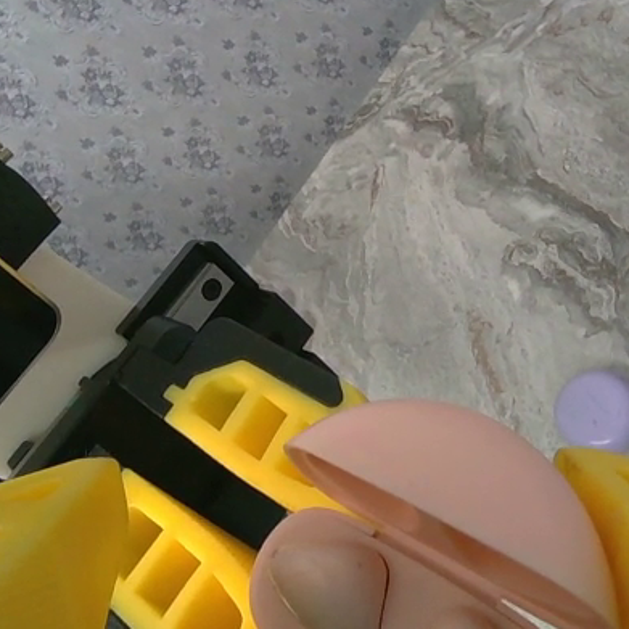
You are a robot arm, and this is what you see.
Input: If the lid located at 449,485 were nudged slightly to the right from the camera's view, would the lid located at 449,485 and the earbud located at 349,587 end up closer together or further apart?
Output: further apart
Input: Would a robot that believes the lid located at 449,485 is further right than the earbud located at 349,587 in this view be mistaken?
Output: no
